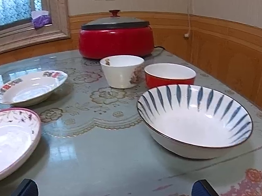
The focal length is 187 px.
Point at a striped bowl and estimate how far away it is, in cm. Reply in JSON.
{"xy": [194, 121], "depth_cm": 30.9}
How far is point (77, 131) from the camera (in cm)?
32.6
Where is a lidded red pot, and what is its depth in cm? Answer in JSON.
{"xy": [115, 38], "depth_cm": 63.6}
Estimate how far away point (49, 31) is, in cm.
137.4
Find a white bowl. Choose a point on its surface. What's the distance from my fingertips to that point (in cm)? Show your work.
Where the fingertips would meet: at (116, 175), depth: about 12.9 cm
White bowl: at (122, 71), depth: about 42.7 cm
Forward = object depth - fingertip depth = 42.7 - 12.9 = 29.8 cm
Right of the fingertips: about 1.7 cm
Down from the fingertips: about -16.1 cm
Distance = sqrt(forward^2 + right^2 + down^2) = sqrt(29.8^2 + 1.7^2 + (-16.1)^2) = 33.9 cm
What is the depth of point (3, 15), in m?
1.28
